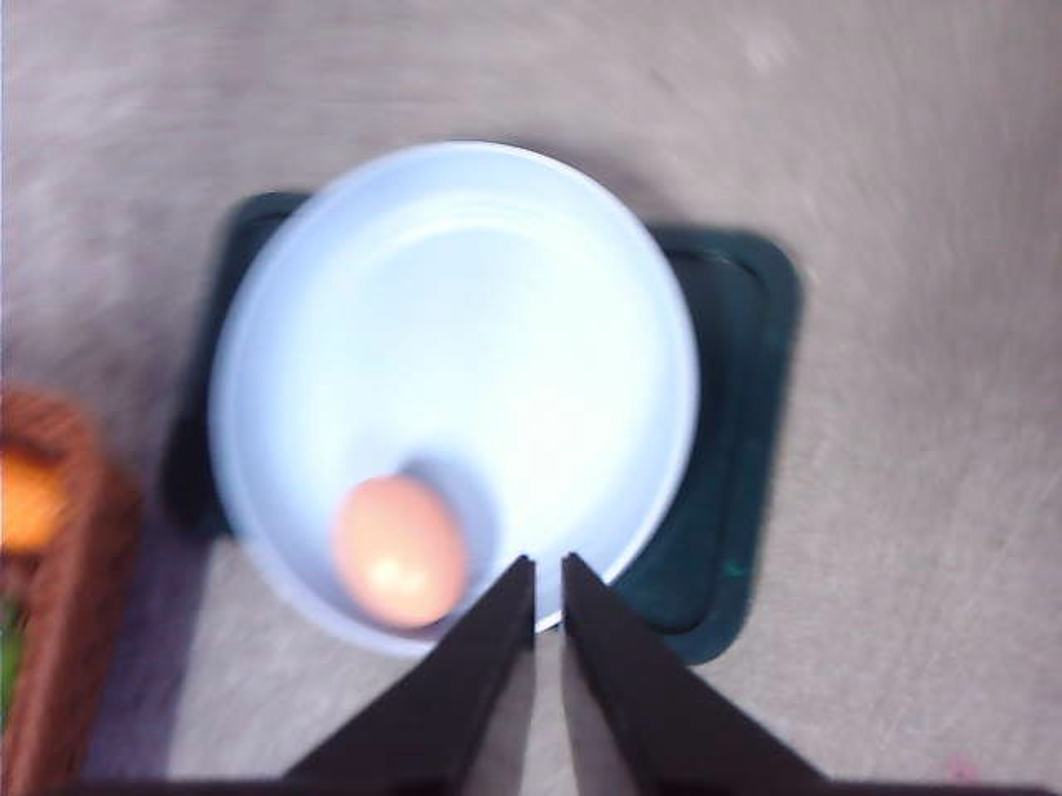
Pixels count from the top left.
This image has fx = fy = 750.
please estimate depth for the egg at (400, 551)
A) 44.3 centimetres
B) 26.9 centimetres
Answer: B
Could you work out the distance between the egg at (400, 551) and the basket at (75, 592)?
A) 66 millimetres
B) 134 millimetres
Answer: B
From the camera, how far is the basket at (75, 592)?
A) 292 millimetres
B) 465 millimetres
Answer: A
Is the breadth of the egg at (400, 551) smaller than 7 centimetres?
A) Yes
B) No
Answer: A
